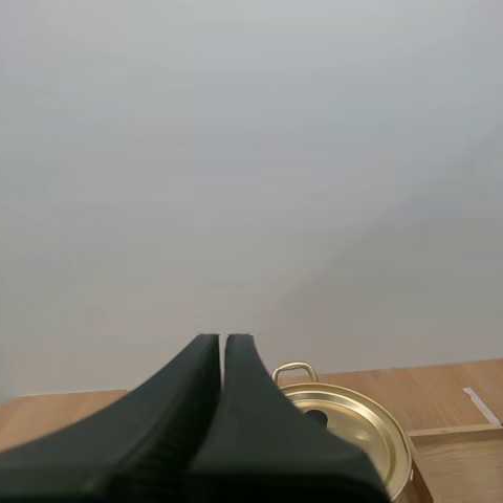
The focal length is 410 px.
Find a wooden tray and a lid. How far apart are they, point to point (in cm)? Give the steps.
Wooden tray: at (464, 463), depth ≈ 42.3 cm
Lid: at (355, 418), depth ≈ 41.1 cm
Offset across the image ≈ 12.9 cm
Depth offset = 42.3 - 41.1 = 1.2 cm
Total distance = √(offset across the image² + depth offset²) = √(12.9² + 1.2²) = 13.0 cm
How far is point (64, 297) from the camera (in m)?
0.52
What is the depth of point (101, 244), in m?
0.50
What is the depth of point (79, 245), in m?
0.50
